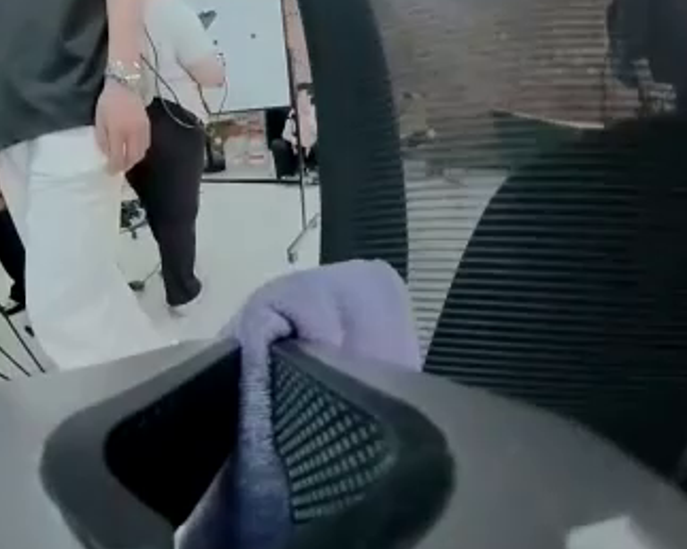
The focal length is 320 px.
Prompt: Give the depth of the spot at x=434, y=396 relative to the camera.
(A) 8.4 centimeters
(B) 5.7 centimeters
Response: A

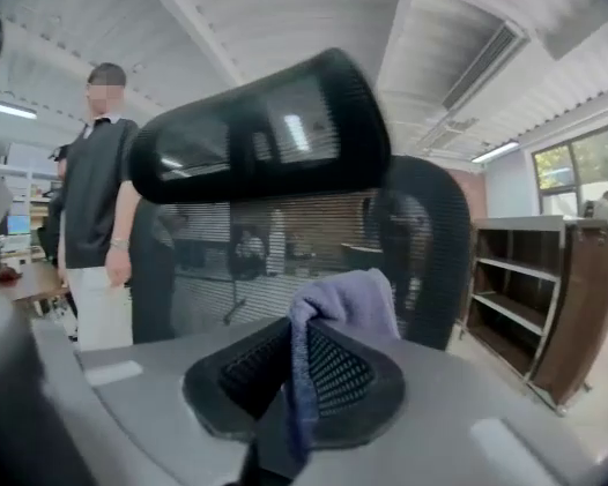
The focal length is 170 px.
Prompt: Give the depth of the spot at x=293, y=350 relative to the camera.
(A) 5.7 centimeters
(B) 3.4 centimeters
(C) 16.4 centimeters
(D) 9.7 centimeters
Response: D

